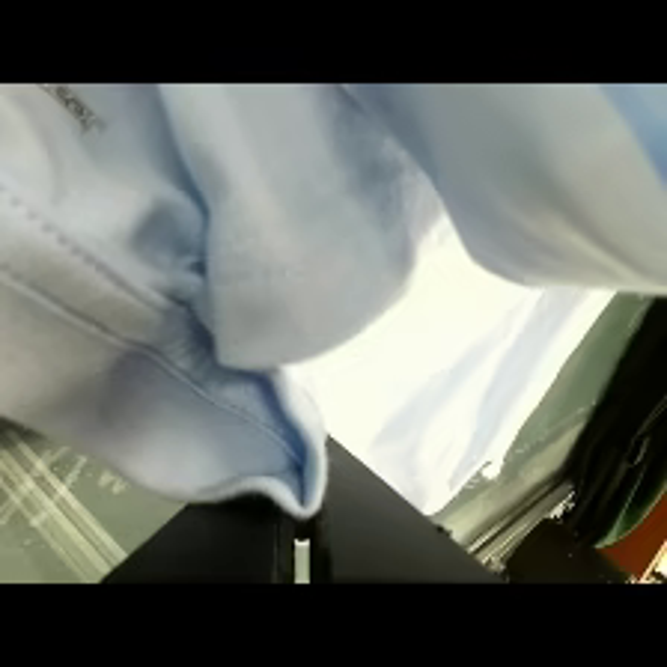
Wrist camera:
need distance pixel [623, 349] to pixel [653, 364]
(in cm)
The distance of pixel [623, 349] from pixel [653, 364] is about 4.7 centimeters.
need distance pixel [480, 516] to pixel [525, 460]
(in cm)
The distance of pixel [480, 516] from pixel [525, 460] is about 4.7 centimeters.
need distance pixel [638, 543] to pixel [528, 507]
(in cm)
The distance of pixel [638, 543] from pixel [528, 507] is about 13.9 centimeters.
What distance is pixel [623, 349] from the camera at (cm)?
The camera is separated from pixel [623, 349] by 51.5 centimeters.
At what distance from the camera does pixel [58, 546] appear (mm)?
Looking through the camera, pixel [58, 546] is about 163 millimeters away.
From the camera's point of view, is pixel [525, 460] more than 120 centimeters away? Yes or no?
no
